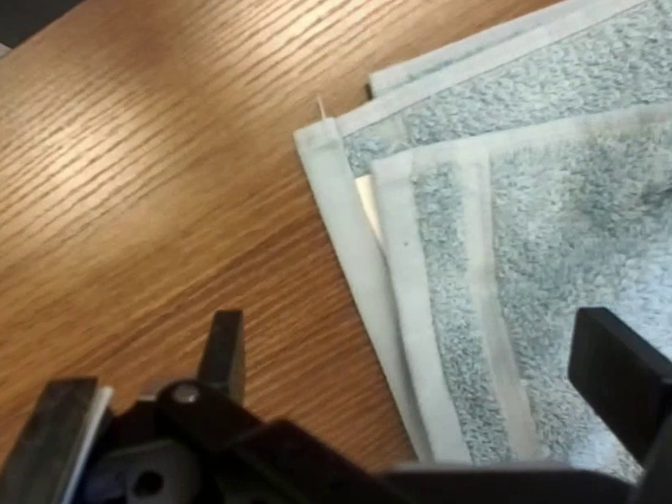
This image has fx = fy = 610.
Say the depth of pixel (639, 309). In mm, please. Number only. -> 231
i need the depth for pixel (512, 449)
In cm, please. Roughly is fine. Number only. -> 24
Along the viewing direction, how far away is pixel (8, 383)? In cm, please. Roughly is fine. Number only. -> 24
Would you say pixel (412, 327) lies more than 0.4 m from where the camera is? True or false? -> false
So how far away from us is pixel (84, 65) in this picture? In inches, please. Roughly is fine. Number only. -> 9
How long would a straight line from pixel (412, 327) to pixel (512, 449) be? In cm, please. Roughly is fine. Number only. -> 6
